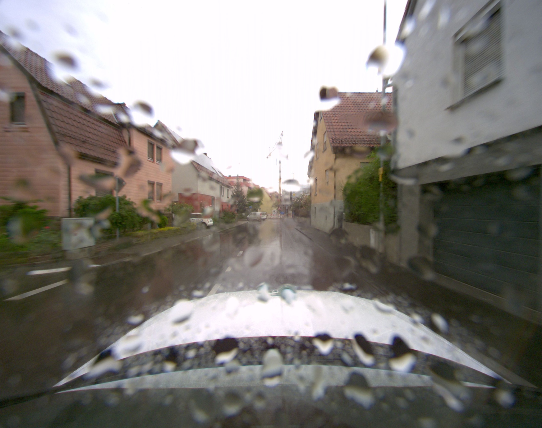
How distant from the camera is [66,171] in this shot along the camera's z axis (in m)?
8.64

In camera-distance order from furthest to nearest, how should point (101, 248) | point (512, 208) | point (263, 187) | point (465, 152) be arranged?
point (263, 187), point (101, 248), point (465, 152), point (512, 208)

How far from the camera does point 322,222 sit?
14736mm

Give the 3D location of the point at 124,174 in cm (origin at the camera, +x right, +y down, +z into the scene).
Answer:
(-879, -221, 1188)

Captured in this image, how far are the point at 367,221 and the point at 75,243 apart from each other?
990 cm

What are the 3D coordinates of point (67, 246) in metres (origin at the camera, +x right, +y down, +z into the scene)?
(-6.54, 1.04, 6.40)

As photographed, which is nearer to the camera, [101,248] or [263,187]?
[101,248]

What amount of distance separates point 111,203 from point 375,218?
408 inches

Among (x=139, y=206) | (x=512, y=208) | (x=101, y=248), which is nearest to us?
(x=512, y=208)

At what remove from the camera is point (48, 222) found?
7.25 meters

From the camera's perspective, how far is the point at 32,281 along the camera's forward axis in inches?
225

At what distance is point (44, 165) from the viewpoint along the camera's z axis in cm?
845

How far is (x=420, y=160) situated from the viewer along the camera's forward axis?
4.69 m

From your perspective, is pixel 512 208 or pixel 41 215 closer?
pixel 512 208

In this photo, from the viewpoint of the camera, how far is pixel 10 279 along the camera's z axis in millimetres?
5410

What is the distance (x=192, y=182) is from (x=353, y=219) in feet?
63.2

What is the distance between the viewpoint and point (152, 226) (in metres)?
14.8

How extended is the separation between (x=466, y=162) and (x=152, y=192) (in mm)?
16525

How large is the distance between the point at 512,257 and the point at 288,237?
47596 millimetres

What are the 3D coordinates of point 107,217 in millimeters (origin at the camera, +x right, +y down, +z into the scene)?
(-6586, 175, 7965)

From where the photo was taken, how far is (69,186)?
8737 mm

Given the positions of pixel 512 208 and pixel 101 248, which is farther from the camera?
pixel 101 248

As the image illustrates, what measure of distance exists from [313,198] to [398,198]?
12966 mm
